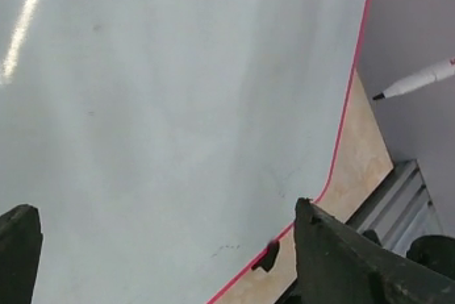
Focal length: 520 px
how far till the fingertips are even with the pen at (453, 66) -> 14.5 cm
What's the sideways correction so the jaws line up with the pen at (453, 66)? -> 16.5 cm right
